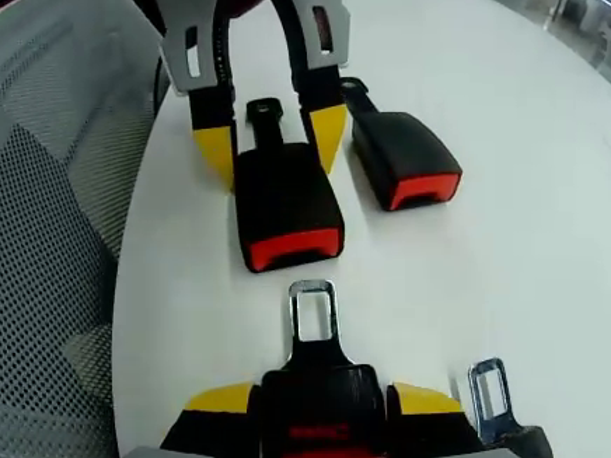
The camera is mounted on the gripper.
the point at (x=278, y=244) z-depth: 5.5 inches.
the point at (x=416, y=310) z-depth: 5.8 inches.
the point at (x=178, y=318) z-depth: 5.6 inches.
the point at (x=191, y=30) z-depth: 4.7 inches.
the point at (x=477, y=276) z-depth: 6.2 inches.
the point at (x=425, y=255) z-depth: 6.5 inches.
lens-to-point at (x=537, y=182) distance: 8.3 inches.
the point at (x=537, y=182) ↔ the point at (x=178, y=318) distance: 11.9 inches.
